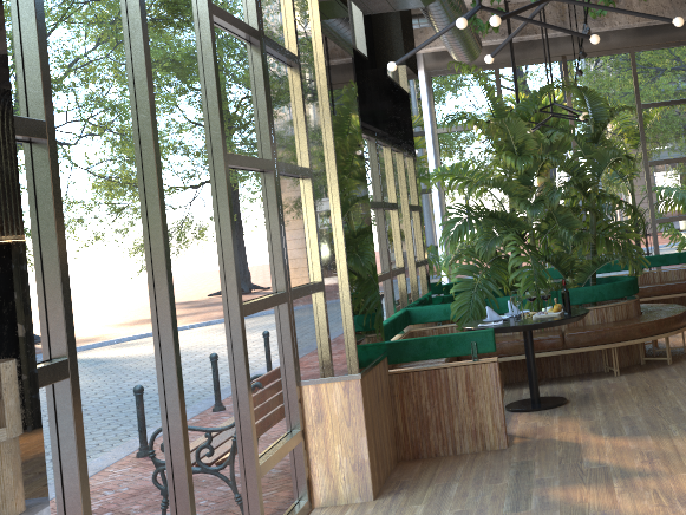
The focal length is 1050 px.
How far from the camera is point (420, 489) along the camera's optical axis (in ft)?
22.2

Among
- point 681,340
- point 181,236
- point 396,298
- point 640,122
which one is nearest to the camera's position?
point 181,236

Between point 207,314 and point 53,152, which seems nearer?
point 53,152

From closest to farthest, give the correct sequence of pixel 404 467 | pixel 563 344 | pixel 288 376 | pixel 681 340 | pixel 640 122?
pixel 288 376
pixel 404 467
pixel 563 344
pixel 681 340
pixel 640 122

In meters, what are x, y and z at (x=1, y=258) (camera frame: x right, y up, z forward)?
(-0.79, 0.01, 2.69)

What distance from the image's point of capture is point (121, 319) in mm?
4432

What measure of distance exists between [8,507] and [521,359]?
810 cm

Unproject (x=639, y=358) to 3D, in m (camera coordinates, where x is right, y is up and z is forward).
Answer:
(2.96, -1.04, 10.36)

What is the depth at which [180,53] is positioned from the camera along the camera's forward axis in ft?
17.7

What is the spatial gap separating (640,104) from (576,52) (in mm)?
1160

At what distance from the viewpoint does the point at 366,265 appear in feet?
23.9

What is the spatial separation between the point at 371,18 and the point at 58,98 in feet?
22.6

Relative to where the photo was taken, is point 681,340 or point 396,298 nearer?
point 396,298

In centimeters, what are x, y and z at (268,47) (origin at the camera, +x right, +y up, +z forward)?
(-47, 132, 671)

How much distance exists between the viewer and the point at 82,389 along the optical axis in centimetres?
406

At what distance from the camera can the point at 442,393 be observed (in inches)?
299

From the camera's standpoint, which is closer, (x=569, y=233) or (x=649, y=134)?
(x=569, y=233)

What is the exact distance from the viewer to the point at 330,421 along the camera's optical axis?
6.73 m

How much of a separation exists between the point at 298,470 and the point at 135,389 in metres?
2.40

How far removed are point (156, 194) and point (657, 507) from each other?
3.04m

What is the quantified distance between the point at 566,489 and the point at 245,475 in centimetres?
186

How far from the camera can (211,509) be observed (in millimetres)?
5238

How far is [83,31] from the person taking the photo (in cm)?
432
